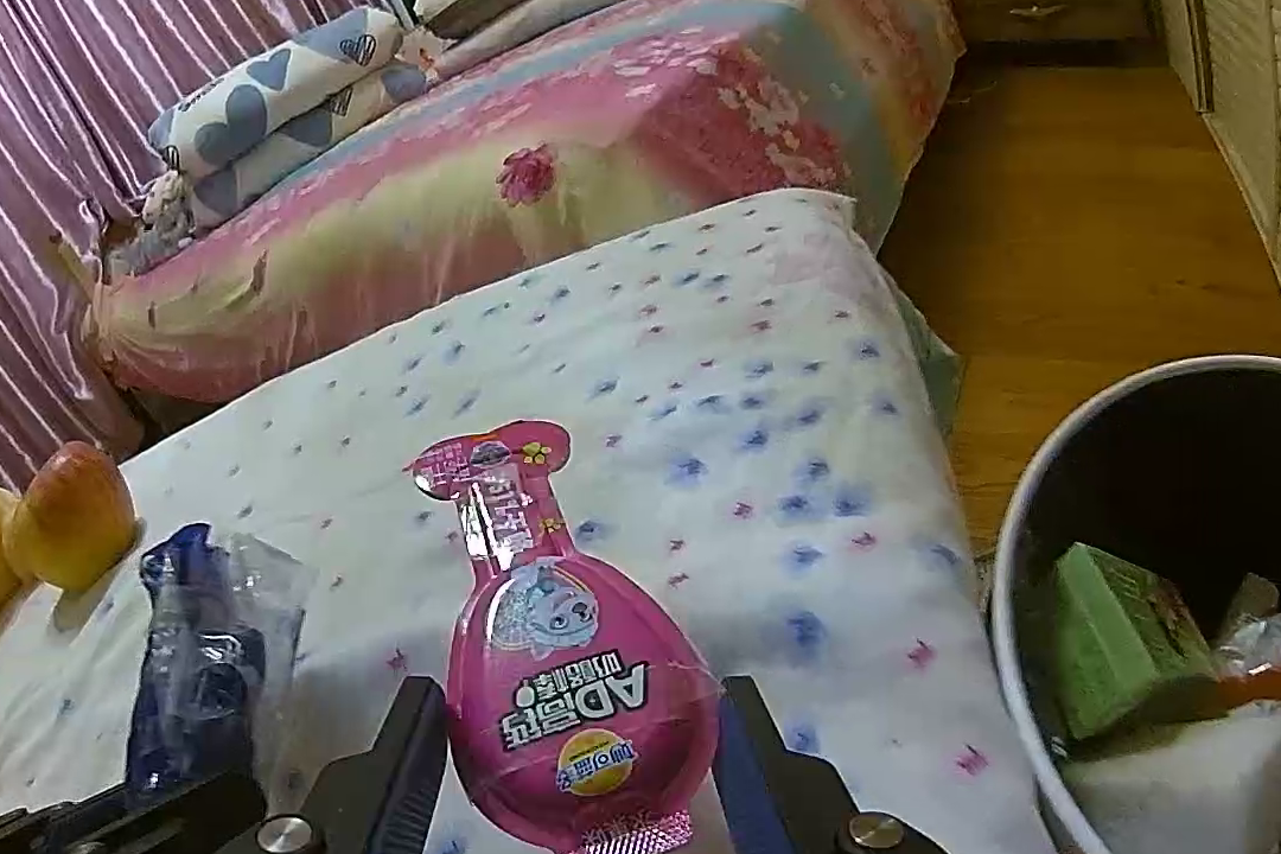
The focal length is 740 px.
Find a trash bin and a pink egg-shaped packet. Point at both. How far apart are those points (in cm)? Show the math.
Trash bin: pixel (1032, 702), depth ≈ 14.0 cm
Pink egg-shaped packet: pixel (569, 679), depth ≈ 10.9 cm
Offset across the image ≈ 10.7 cm
Depth offset = 14.0 - 10.9 = 3.1 cm
Total distance = √(offset across the image² + depth offset²) = √(10.7² + 3.1²) = 11.1 cm
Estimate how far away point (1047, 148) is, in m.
1.17
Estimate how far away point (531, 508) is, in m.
0.14
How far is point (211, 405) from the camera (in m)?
1.36
